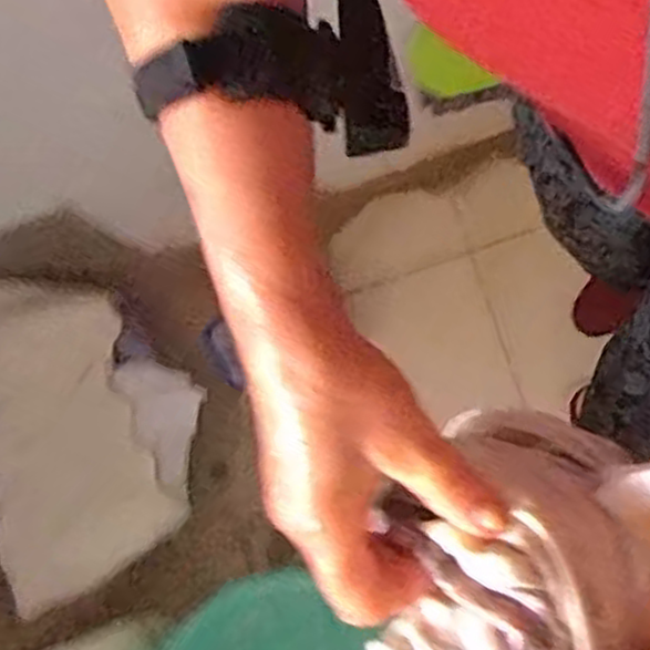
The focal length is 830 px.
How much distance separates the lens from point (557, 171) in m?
0.620

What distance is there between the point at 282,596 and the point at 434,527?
0.792 metres

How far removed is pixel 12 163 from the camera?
1008 mm

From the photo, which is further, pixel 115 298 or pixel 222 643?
pixel 115 298

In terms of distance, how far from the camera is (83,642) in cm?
102.3

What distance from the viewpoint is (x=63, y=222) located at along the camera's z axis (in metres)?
1.119

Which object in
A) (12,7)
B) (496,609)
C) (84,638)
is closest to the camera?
(496,609)

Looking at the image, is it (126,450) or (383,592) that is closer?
(383,592)

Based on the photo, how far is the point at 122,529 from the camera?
1117 mm

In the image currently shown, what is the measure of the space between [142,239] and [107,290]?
0.301 feet

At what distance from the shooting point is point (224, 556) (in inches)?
46.02

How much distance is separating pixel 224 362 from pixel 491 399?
394mm

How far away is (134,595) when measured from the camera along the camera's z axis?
1.092 meters

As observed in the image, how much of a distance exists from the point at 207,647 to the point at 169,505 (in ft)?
0.627

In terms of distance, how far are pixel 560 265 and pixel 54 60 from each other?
727 millimetres

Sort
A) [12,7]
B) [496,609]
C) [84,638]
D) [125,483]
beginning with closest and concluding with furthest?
[496,609] → [12,7] → [84,638] → [125,483]

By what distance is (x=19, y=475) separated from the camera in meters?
1.142

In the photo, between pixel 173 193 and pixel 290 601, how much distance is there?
1.842 feet

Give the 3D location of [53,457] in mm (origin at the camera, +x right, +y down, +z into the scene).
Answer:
(-354, 176, 1148)

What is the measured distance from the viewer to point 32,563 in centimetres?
110.8

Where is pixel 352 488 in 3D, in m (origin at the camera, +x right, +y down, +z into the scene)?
(0.011, 0.062, 0.315)

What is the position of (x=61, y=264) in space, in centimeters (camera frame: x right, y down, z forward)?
(-35.3, -8.2, 118.3)
